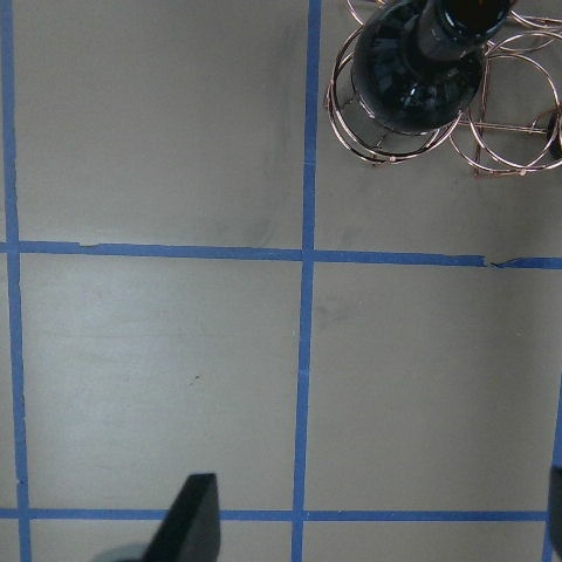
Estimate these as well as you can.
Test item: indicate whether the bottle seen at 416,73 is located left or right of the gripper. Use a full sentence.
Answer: The bottle seen at 416,73 lies to the gripper's right.
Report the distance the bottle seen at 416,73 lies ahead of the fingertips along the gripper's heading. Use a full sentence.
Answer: In the pointing direction, the distance still to close between the jaws and the bottle seen at 416,73 is 0.126m.
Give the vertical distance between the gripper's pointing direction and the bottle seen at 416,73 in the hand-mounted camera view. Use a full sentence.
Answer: Aligning the fingers with the bottle seen at 416,73, as seen in the wrist camera, takes a vertical move of 0.152m up.
